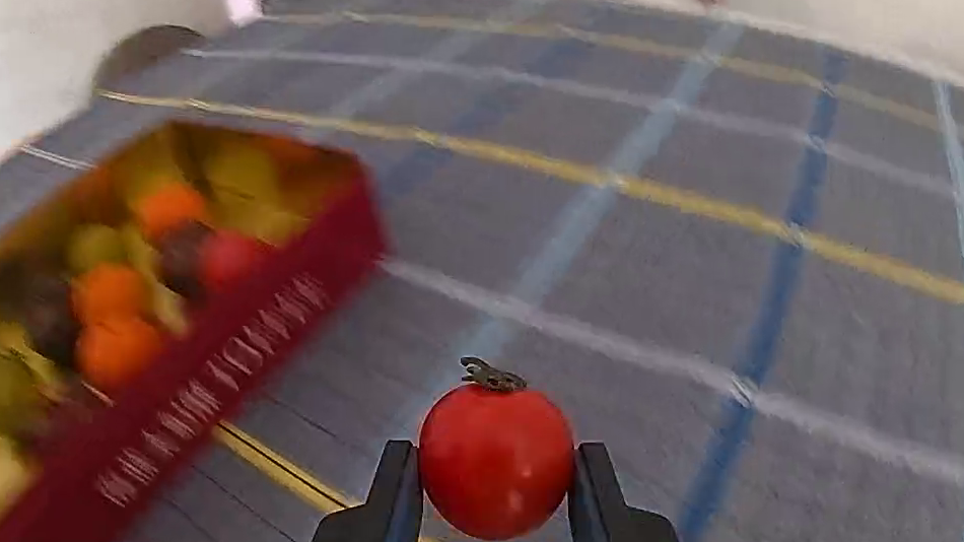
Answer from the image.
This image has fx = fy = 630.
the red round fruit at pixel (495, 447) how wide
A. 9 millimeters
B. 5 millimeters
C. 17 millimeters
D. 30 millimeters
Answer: D.
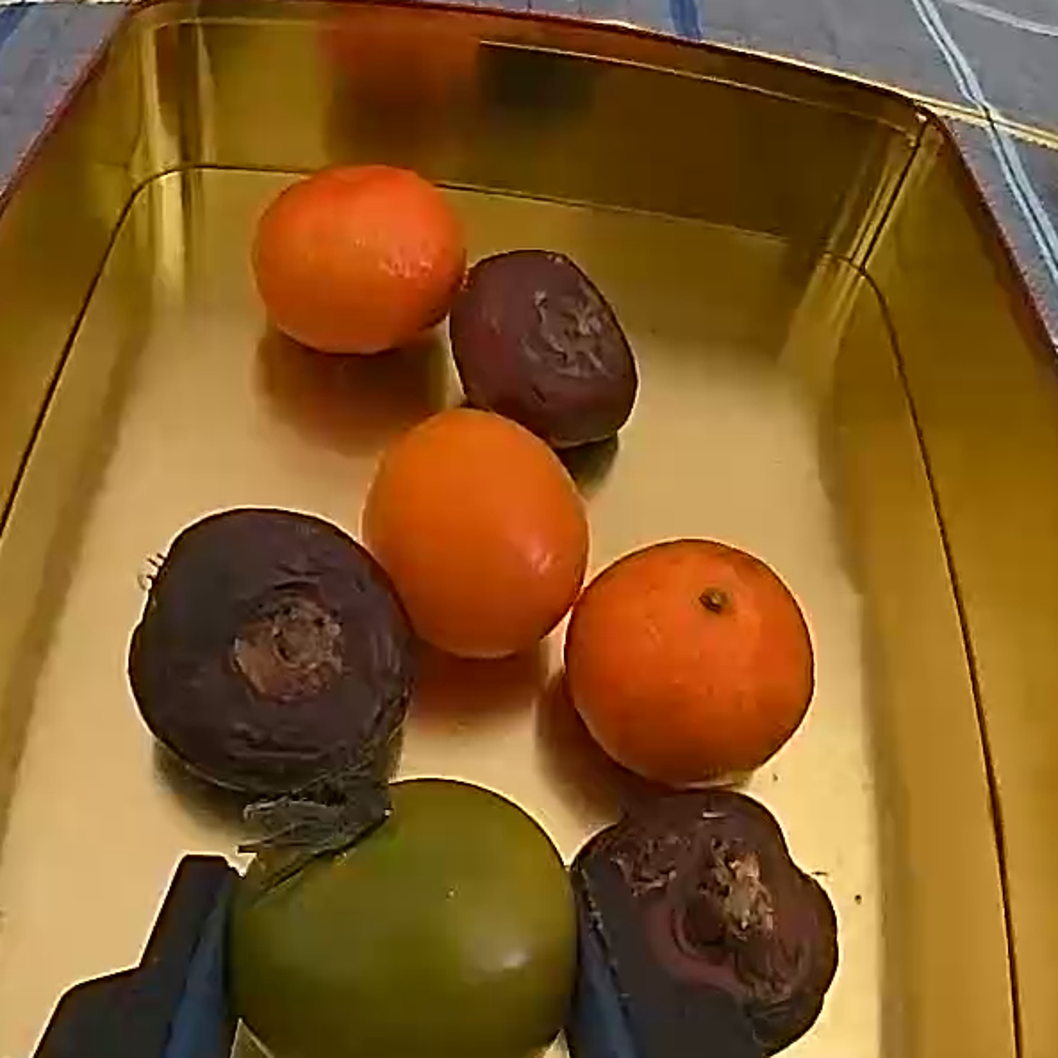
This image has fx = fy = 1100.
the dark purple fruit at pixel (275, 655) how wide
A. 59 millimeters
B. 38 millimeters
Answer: B.
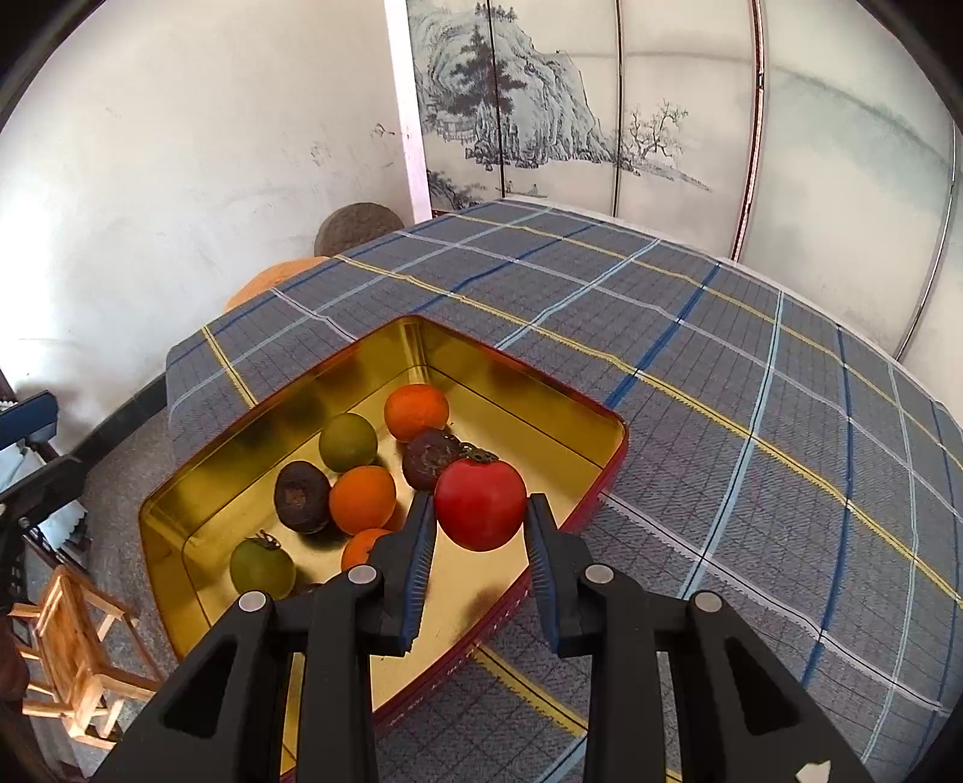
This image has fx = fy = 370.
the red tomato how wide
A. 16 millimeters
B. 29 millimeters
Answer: B.
